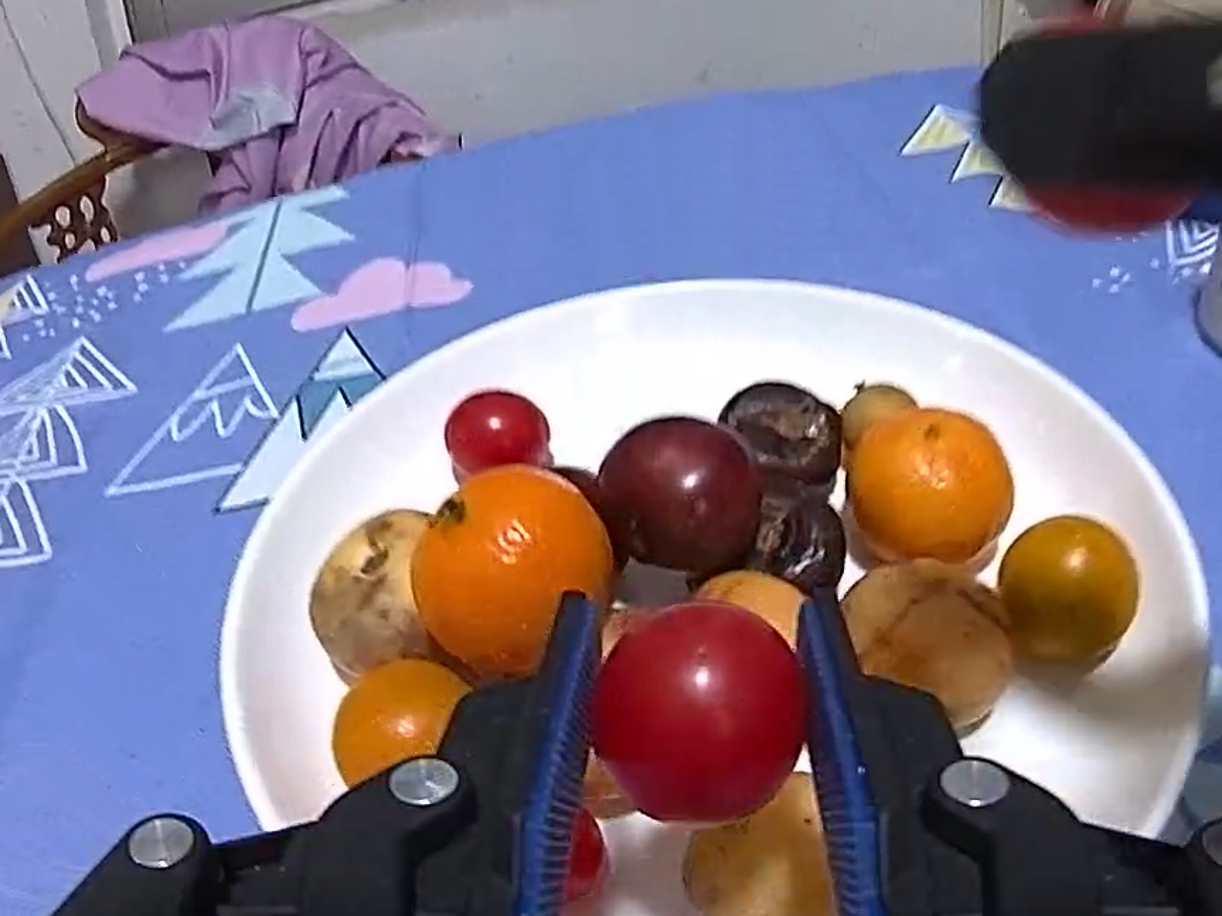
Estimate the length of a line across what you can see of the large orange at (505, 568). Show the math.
Actual span ≈ 4.5 cm
Edge pixels: (432, 638), (584, 495)
Span in the image = √((584 − 432)² + (638 − 495)²) = 209 px
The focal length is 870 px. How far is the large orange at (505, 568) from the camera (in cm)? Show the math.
Depth = focal length × actual span ÷ span in the image = 870 × 4.5 ÷ 209 = 18.7 cm
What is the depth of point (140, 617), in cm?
24.3
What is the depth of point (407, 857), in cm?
6.8
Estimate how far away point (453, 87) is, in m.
1.248
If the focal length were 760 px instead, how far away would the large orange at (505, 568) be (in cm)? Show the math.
Depth = focal length × actual span ÷ span in the image = 760 × 4.5 ÷ 209 = 16.4 cm
